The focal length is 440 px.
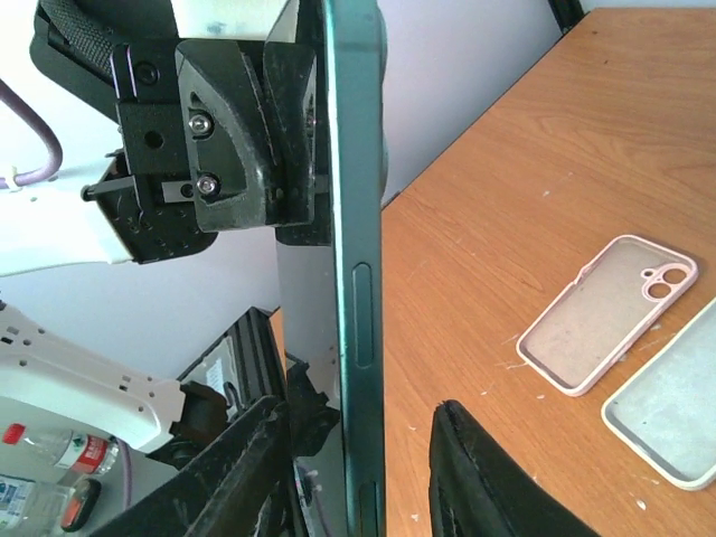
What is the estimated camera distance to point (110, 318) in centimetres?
73.5

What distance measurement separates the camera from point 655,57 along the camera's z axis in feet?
1.697

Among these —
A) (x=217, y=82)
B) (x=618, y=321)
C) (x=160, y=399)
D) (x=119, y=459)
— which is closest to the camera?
(x=217, y=82)

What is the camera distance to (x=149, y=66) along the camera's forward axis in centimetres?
14.9

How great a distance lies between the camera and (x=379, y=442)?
0.259 ft

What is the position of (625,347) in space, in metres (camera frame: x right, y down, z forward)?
(0.220, 0.066, 0.355)

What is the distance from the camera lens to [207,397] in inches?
19.39

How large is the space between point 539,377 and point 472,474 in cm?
36.7

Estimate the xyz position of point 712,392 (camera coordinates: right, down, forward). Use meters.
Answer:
(0.248, 0.088, 0.303)

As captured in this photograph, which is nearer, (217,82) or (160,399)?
(217,82)

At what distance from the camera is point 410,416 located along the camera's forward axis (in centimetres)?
45.7

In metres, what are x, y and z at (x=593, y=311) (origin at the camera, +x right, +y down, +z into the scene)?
(0.211, 0.040, 0.389)

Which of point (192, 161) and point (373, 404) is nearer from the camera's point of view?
point (373, 404)

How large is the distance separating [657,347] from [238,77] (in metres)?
0.367

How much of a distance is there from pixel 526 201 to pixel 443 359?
0.214 meters

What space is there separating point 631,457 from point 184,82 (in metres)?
0.367

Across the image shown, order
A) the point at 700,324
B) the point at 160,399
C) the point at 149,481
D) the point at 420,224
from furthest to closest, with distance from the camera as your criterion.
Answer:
the point at 149,481 → the point at 420,224 → the point at 160,399 → the point at 700,324

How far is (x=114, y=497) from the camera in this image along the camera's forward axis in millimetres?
739

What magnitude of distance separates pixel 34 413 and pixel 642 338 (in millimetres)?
915

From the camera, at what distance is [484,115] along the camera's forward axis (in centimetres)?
67.8

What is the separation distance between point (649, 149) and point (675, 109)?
0.056 meters

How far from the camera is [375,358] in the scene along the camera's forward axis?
74 mm

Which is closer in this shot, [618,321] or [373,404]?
[373,404]
